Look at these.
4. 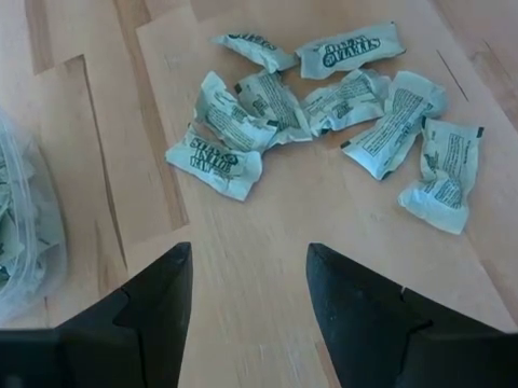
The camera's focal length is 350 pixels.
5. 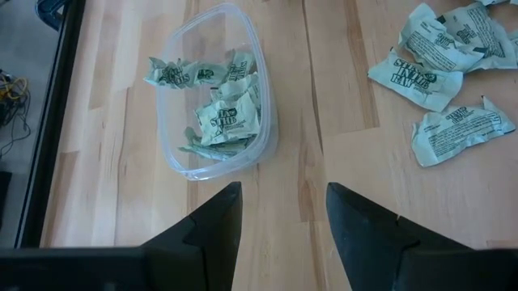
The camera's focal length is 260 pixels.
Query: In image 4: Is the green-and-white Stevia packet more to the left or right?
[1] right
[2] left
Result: 1
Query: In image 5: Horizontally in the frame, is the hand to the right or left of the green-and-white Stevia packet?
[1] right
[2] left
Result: 2
